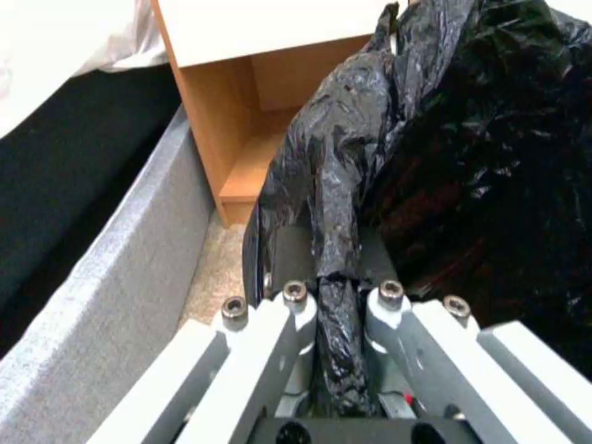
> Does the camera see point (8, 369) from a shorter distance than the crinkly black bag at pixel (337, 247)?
Nope
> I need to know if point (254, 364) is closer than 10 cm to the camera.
Yep
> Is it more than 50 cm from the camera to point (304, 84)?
Yep
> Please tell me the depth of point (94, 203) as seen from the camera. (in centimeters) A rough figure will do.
Estimated at 43 cm.
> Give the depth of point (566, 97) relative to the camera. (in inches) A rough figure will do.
Roughly 6 in.
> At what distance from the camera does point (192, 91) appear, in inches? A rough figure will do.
The depth is 21 in.
